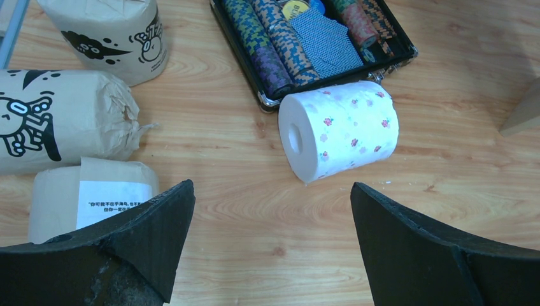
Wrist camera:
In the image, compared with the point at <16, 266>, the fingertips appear higher.
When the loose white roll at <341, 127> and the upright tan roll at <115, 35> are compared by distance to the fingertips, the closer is the loose white roll.
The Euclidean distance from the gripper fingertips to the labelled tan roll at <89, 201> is 0.165 metres.
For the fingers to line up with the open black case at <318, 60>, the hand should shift 0.068 metres to the right.
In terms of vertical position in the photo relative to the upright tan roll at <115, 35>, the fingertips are further down.
